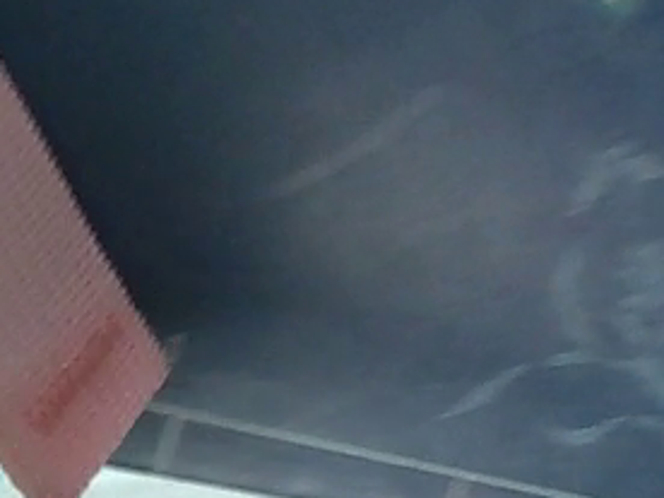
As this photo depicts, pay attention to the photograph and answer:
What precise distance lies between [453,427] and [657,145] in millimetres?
54

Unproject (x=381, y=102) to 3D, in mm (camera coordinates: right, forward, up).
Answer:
(7, 126, 19)

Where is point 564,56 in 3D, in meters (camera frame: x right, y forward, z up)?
(0.033, 0.132, 0.027)

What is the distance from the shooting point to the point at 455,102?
129 mm

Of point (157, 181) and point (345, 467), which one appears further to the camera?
point (345, 467)

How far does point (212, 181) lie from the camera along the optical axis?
0.122m

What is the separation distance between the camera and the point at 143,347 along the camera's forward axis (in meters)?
0.122

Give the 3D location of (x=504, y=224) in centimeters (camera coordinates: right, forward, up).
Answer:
(2.5, 13.8, 0.4)

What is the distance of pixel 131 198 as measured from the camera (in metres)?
0.119

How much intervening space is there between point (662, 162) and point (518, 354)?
0.122 ft

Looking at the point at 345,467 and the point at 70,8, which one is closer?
the point at 70,8

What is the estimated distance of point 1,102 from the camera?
0.110 meters

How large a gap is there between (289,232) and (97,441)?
0.118 feet

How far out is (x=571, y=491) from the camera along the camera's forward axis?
0.160 m

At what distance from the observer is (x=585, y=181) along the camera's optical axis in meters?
0.140

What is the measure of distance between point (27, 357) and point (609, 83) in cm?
8.7

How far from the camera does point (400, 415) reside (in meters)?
0.143

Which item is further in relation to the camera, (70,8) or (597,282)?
(597,282)

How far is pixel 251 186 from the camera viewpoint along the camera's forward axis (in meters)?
0.124

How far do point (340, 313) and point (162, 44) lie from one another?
4.4cm
